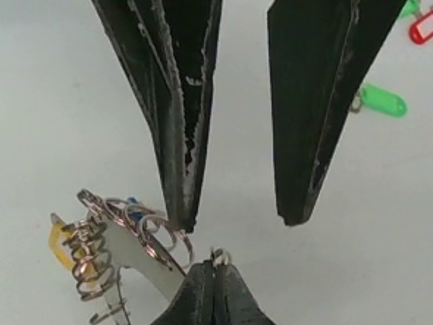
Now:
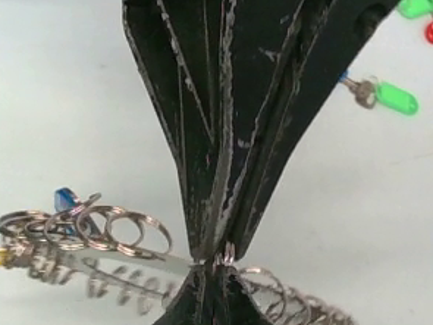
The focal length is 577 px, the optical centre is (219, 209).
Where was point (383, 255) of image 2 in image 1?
[380, 262]
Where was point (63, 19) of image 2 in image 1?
[35, 41]
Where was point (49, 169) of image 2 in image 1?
[23, 194]
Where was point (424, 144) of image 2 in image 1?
[416, 146]
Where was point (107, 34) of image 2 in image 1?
[81, 53]
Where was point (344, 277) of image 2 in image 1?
[339, 287]
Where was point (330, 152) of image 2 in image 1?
hidden
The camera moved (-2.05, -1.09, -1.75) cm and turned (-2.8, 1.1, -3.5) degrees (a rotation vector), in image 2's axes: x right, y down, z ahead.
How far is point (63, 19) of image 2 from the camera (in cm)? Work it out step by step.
In image 1: (35, 41)
Lens distortion: small
Without the rotation = (35, 41) rotated by (2.8, -1.1, 3.5) degrees = (31, -3)
Shift in x = 31 - 63 = -32 px
Pixels from centre = 31 - 219 = -188 px
Depth = (focal length * move right - pixels from centre * move ahead) / shift = (577 * (-2.05) - (-188) * (-1.75)) / (-32) = (-1182.85 - 329) / (-32) = -1511.85 / (-32) = 47.2 cm
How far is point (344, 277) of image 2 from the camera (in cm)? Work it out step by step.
In image 1: (339, 287)
Lens distortion: small
Without the rotation = (339, 287) rotated by (2.8, -1.1, 3.5) degrees = (323, 265)
Shift in x = 323 - 344 = -21 px
Pixels from centre = 323 - 219 = 104 px
Depth = (focal length * move right - pixels from centre * move ahead) / shift = (577 * (-2.05) - 104 * (-1.75)) / (-21) = (-1182.85 - (-182)) / (-21) = -1000.85 / (-21) = 47.7 cm
